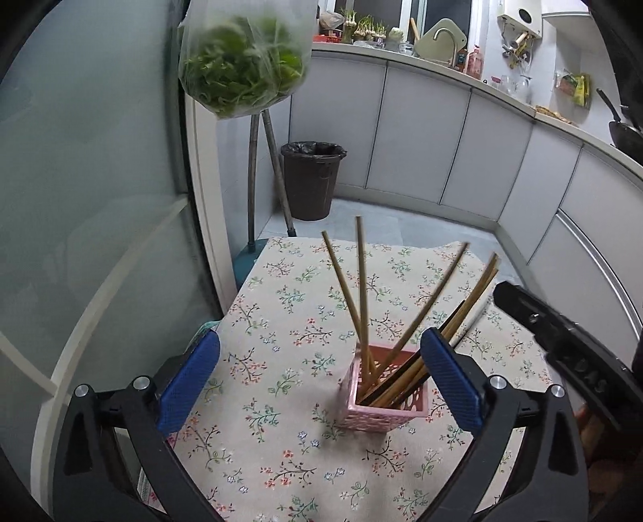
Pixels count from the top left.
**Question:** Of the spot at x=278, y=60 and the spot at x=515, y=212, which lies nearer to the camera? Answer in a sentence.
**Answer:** When the spot at x=278, y=60 and the spot at x=515, y=212 are compared by distance to the camera, the closer is the spot at x=278, y=60.

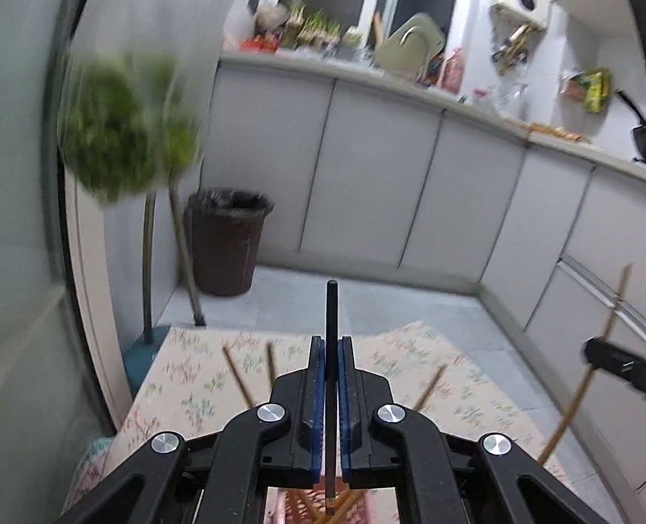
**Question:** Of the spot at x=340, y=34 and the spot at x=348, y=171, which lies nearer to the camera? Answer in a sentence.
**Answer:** When the spot at x=340, y=34 and the spot at x=348, y=171 are compared by distance to the camera, the closer is the spot at x=348, y=171.

